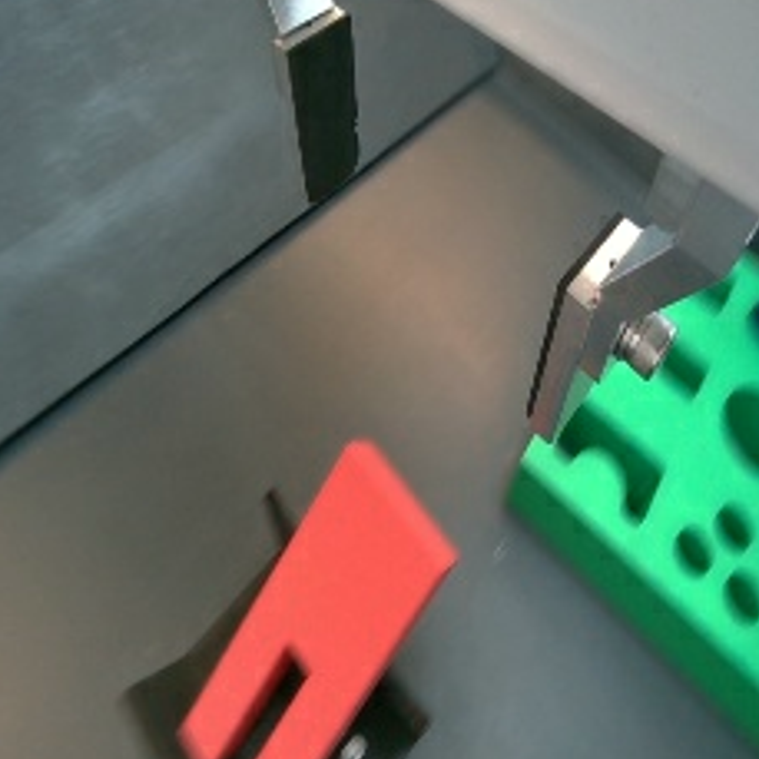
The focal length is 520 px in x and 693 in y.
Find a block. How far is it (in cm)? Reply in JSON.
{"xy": [366, 558], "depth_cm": 23.8}
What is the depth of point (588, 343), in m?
0.113
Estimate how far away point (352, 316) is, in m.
0.417
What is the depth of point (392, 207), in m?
0.469
